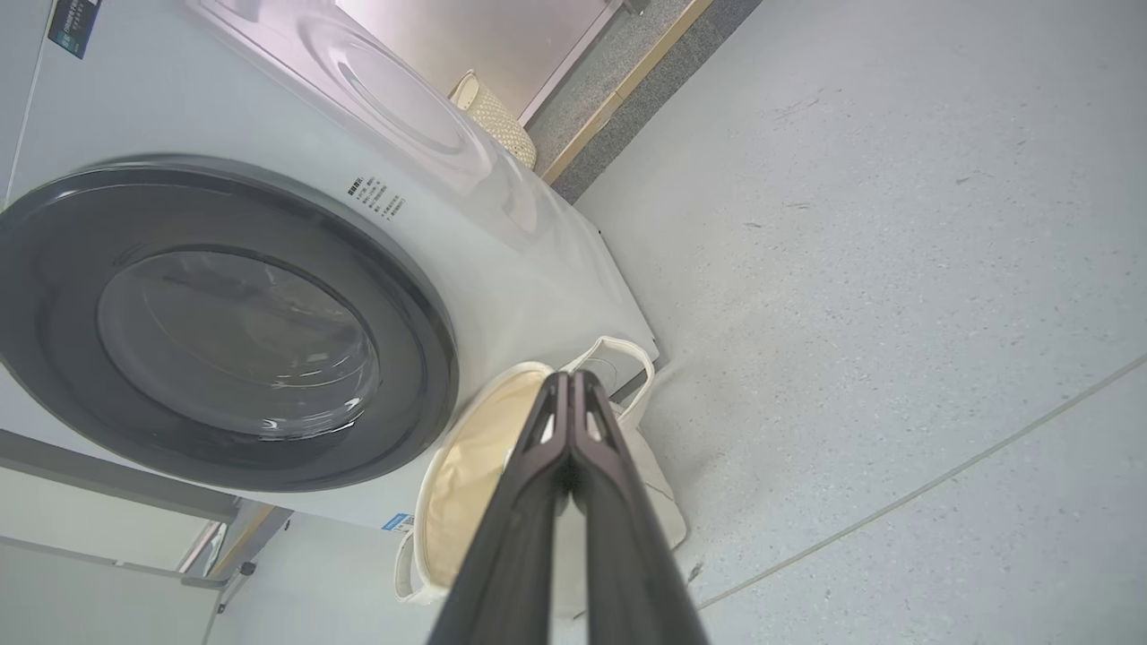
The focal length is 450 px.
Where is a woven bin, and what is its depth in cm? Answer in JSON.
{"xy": [498, 113], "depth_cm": 107.0}
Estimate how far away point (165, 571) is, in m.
1.931
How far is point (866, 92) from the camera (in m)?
0.649
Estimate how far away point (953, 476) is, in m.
0.372
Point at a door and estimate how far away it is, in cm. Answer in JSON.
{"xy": [413, 339], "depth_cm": 50.5}
